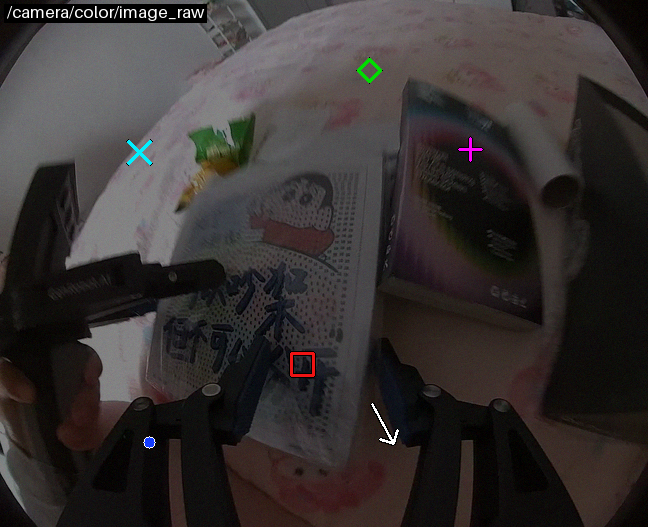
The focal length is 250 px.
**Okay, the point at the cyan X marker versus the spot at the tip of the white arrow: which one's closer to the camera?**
The spot at the tip of the white arrow.

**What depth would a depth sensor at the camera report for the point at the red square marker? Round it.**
12 centimeters.

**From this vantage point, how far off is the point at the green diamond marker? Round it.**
27 centimeters.

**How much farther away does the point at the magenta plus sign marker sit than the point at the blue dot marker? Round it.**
8 centimeters.

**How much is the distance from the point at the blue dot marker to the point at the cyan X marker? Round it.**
89 centimeters.

